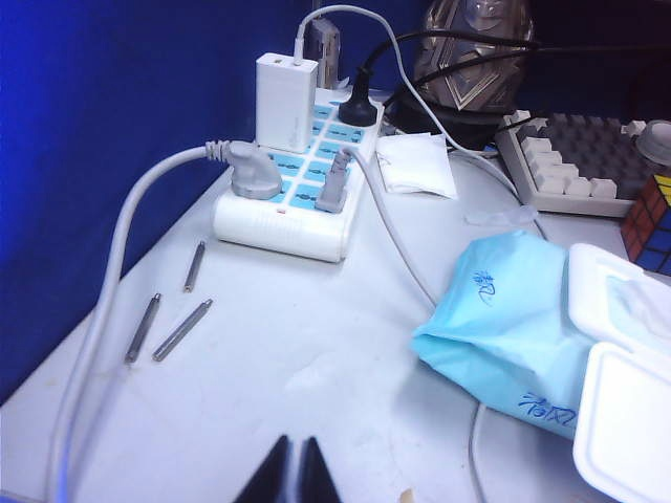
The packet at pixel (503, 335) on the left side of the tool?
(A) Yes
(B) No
B
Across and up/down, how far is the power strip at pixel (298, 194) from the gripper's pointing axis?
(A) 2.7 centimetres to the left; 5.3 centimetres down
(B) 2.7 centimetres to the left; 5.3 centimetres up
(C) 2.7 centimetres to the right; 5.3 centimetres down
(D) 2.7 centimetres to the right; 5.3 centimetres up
A
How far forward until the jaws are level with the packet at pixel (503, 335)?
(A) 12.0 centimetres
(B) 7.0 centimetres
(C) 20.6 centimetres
A
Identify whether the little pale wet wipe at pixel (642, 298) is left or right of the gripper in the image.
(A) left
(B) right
B
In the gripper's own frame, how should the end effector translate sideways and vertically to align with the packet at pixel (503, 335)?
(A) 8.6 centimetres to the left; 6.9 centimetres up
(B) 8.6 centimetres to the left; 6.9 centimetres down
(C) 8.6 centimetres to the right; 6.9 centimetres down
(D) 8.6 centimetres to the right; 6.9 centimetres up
C
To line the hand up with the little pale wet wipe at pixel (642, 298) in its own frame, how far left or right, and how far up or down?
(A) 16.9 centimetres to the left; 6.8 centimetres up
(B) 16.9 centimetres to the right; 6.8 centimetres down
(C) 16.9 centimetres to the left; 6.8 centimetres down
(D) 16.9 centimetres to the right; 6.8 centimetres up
B
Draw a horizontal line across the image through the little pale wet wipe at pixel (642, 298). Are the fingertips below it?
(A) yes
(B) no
A
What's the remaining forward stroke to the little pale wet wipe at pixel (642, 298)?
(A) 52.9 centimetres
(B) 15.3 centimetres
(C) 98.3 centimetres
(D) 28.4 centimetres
B
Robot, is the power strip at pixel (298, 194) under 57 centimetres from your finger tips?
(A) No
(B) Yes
B
